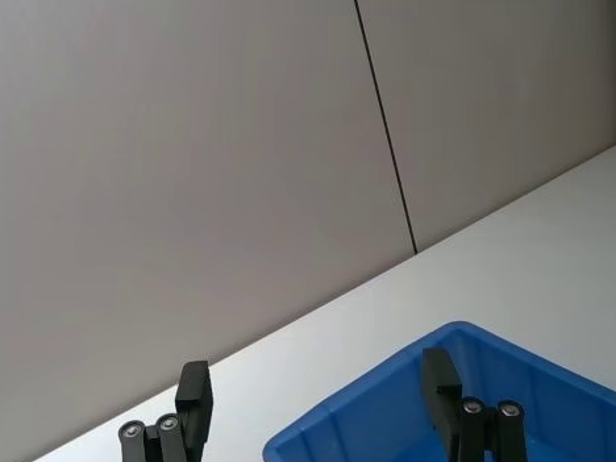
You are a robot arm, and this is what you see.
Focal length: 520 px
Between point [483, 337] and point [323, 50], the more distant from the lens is point [323, 50].
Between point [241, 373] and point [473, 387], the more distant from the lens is point [241, 373].
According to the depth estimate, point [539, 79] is 69.3 cm from the camera.
